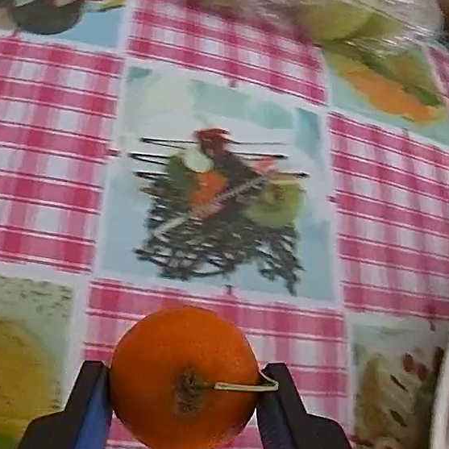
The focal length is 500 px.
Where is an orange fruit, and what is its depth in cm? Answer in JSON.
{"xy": [168, 366], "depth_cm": 10.7}
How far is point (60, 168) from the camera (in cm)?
22.3
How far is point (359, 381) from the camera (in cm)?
22.4
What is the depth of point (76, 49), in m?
0.25
